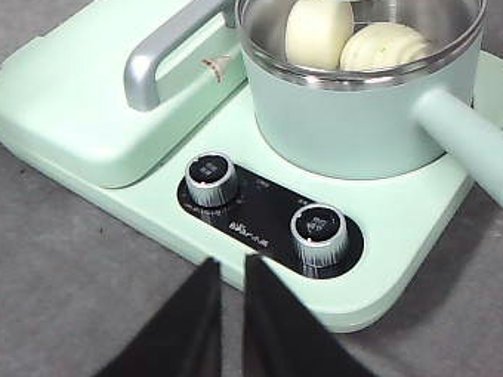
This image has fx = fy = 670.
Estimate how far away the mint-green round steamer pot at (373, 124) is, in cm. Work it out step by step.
Real size ≈ 14.9 cm
Edge pixels: (262, 134), (478, 56)
Size in the image = sqrt((478 - 262)^2 + (134 - 56)^2) = 230 px
Depth = focal length * real size / size in the image = 670 * 14.9 / 230 = 43.4 cm
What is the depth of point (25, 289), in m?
0.482
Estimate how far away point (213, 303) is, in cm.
10.2
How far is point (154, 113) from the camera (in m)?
0.467
